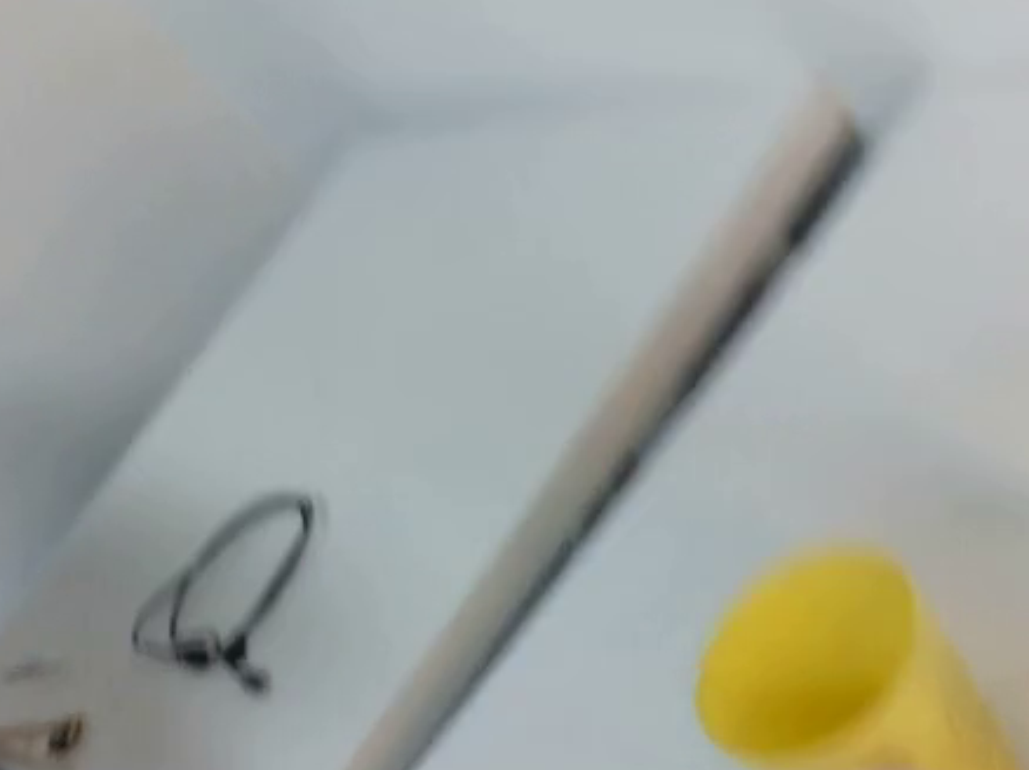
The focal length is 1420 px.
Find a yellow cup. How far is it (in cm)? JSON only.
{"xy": [832, 681], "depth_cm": 47.3}
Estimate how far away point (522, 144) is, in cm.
101.0
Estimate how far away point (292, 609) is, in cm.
86.0
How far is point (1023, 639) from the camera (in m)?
0.498
